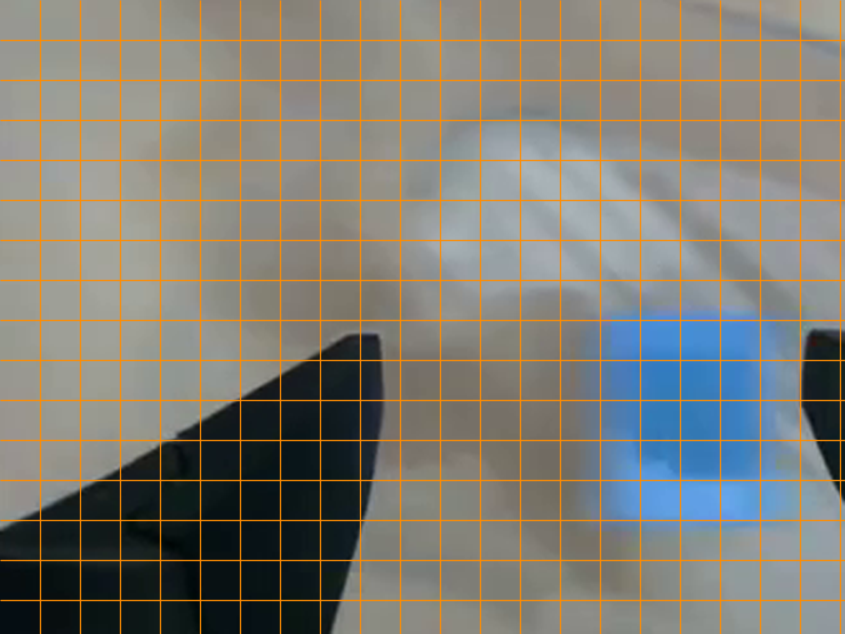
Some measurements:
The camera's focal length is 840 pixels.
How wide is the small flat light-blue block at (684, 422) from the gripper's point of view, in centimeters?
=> around 5.2 cm
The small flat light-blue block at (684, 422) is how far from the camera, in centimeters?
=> around 23.0 cm
